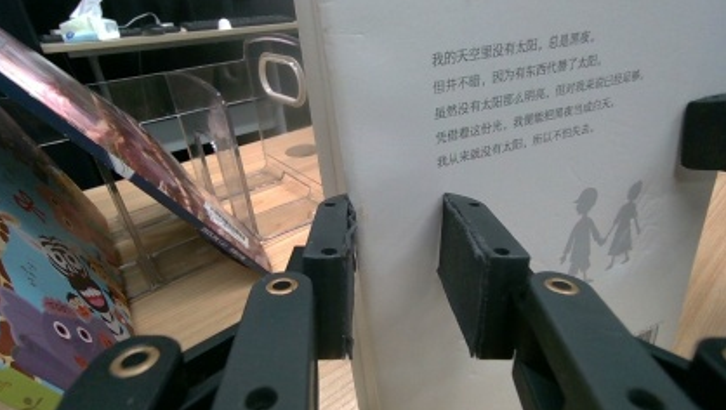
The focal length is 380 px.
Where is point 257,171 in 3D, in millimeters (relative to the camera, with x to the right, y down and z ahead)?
(-122, -39, 439)

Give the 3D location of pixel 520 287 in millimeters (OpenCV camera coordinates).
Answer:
(29, 15, 70)

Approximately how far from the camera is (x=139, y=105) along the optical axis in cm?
34.1

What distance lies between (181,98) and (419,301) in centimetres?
31.0

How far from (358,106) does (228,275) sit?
9.20 inches

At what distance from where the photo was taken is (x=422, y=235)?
9.6 centimetres

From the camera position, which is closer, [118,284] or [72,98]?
[72,98]

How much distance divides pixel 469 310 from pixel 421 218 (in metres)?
0.026

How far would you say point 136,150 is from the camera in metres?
0.215

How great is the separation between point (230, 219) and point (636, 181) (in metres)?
0.243

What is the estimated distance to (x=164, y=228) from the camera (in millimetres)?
342

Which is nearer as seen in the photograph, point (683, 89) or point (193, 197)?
point (683, 89)

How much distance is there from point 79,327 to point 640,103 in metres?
0.234

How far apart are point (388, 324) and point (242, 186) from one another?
21.3 cm

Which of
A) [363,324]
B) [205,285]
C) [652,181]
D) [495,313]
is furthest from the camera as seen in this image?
[205,285]

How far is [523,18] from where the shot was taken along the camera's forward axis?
0.088m

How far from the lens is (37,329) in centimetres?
14.2

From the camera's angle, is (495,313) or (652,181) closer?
(495,313)

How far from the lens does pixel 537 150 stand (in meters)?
0.099

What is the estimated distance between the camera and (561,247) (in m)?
0.119

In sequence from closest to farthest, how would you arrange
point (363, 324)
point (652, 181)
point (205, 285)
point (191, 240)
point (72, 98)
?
point (363, 324) → point (652, 181) → point (72, 98) → point (205, 285) → point (191, 240)

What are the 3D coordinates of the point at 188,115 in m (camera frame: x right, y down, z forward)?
(-0.155, -0.080, 0.334)

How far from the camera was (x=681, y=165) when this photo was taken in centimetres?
12.9
